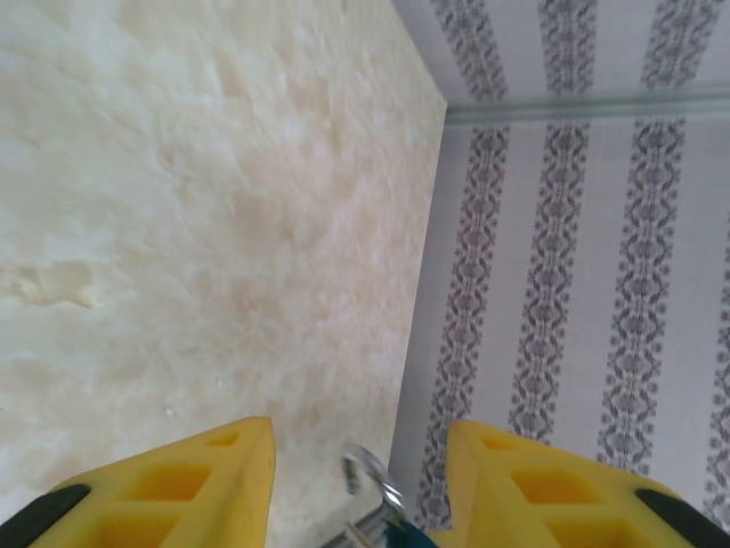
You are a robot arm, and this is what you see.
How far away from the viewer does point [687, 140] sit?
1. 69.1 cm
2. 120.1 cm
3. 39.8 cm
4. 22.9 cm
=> 1
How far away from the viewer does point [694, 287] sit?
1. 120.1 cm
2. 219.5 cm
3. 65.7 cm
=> 3
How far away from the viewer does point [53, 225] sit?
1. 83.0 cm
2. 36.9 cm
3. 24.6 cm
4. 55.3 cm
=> 3
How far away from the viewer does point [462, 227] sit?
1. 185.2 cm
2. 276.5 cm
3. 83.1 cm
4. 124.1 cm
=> 3
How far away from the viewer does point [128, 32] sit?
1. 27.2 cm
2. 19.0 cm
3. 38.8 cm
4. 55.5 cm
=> 1
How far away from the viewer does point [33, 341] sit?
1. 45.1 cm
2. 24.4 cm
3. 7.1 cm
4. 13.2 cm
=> 2
